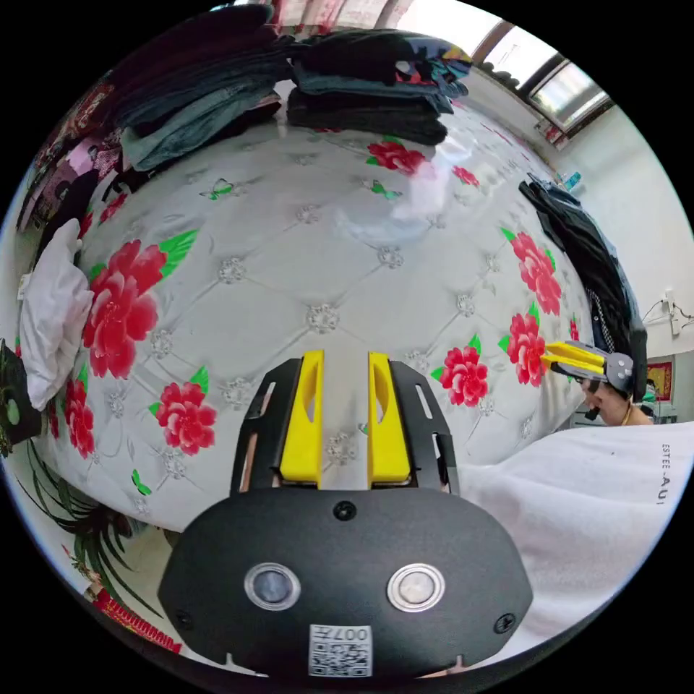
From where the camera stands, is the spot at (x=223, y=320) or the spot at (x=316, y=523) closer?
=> the spot at (x=316, y=523)
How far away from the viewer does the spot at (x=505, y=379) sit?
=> roughly 26.5 cm
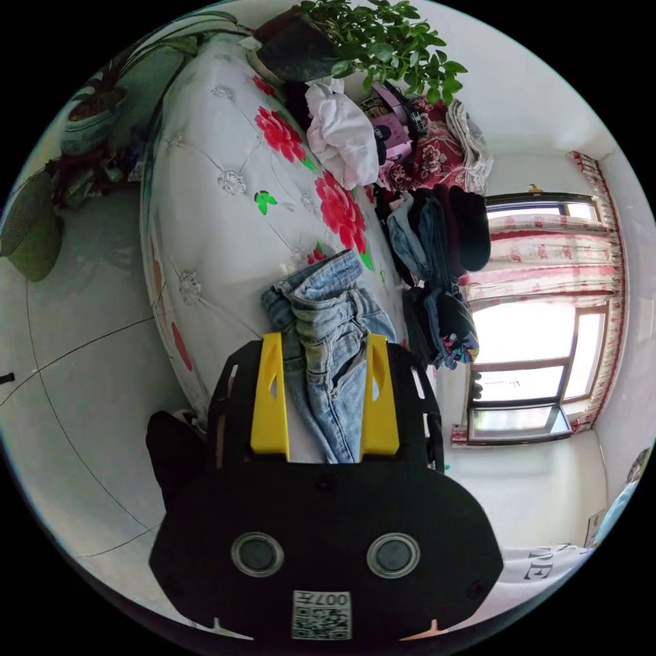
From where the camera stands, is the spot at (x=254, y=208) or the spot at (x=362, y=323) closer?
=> the spot at (x=254, y=208)
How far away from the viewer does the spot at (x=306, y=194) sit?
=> roughly 28.3 cm
